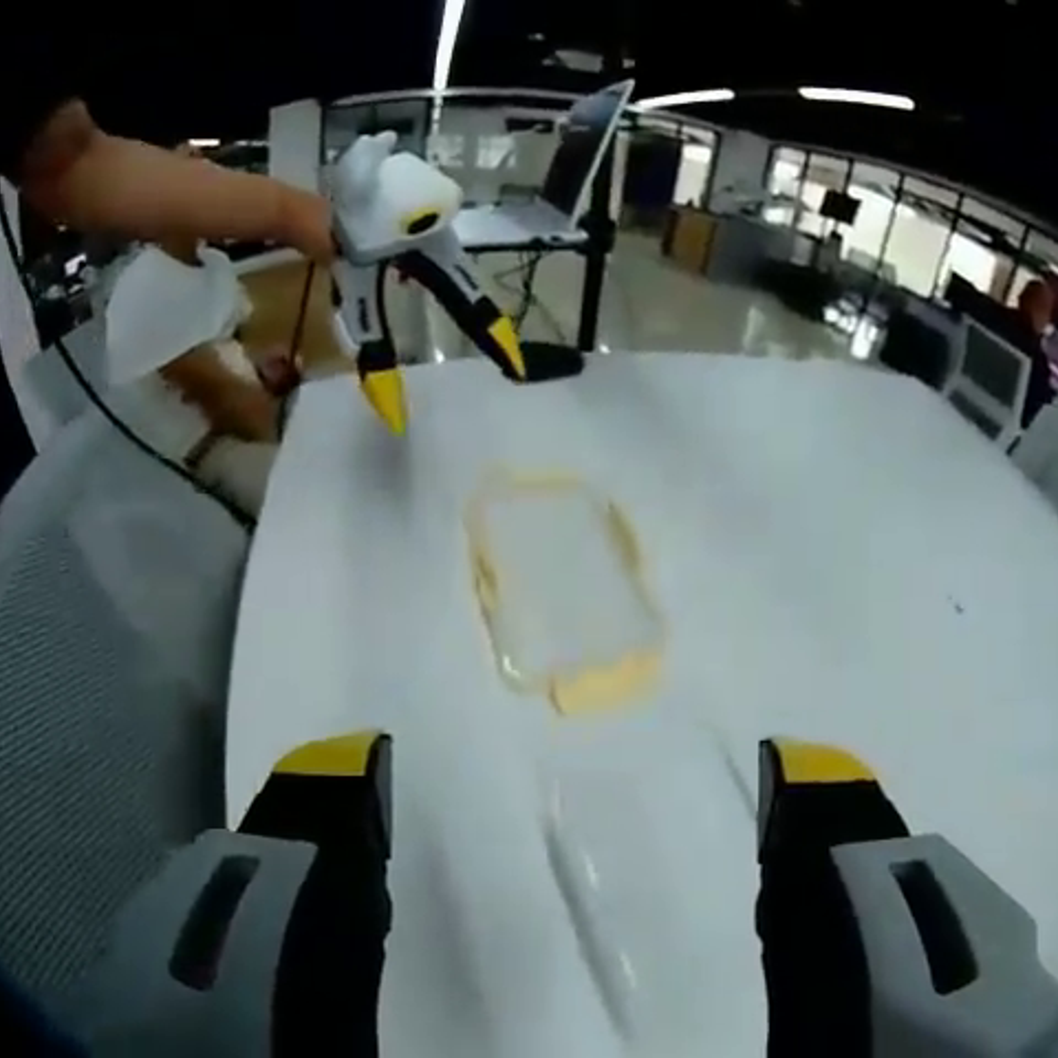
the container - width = 119mm
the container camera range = 307mm
